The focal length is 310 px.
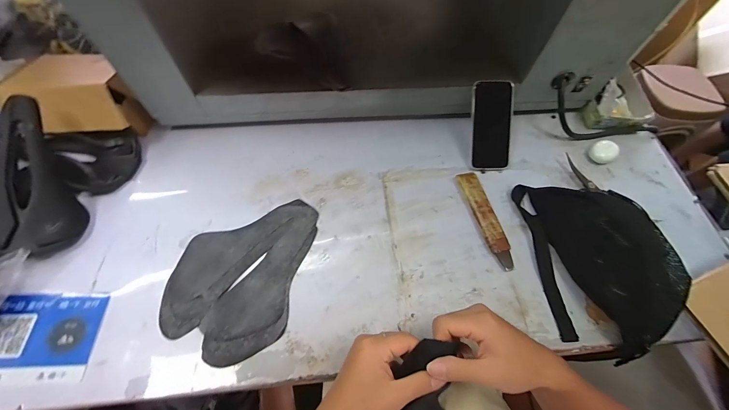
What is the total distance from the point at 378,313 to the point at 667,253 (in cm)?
41.8

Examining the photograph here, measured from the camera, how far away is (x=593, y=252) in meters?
0.470

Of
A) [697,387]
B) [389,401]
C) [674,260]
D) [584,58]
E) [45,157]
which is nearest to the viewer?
[389,401]

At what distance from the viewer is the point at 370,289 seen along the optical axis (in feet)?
1.598

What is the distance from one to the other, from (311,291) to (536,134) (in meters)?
0.538

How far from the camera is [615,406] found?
0.365 meters

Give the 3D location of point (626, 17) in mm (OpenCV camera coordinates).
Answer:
(422, -302, 494)

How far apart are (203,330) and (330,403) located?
23.9 centimetres

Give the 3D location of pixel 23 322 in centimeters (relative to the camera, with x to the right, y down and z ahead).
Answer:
(-49.0, 17.0, 44.3)

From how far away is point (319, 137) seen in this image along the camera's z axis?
0.618m

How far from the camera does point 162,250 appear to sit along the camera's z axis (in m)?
0.503

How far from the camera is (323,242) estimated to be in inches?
20.41

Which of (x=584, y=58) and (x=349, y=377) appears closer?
(x=349, y=377)

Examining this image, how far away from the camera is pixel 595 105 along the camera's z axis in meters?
0.626

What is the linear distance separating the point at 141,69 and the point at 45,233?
296 mm

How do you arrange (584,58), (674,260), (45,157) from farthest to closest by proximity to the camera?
1. (584,58)
2. (45,157)
3. (674,260)

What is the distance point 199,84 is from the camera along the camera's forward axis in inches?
21.12

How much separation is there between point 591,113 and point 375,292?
22.74 inches

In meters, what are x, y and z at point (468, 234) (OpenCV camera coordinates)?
(0.181, 0.052, 0.535)

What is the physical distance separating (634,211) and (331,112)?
0.523 m

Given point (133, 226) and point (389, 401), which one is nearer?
point (389, 401)

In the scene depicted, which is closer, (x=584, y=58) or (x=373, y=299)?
(x=373, y=299)

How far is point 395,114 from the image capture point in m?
0.611
